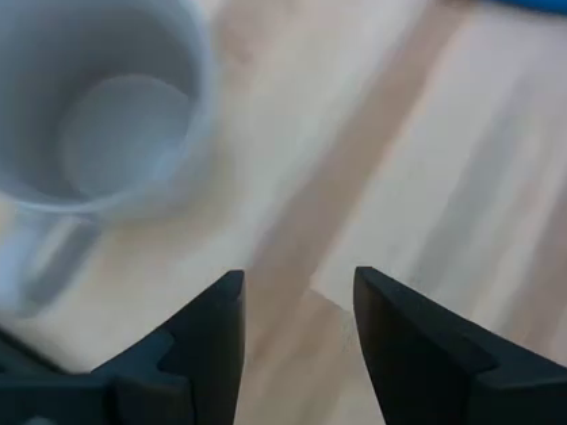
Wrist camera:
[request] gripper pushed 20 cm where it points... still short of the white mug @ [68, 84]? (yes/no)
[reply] No.
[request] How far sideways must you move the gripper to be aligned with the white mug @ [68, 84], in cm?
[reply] 10.9 left
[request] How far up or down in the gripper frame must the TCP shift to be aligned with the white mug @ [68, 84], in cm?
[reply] 4.0 up
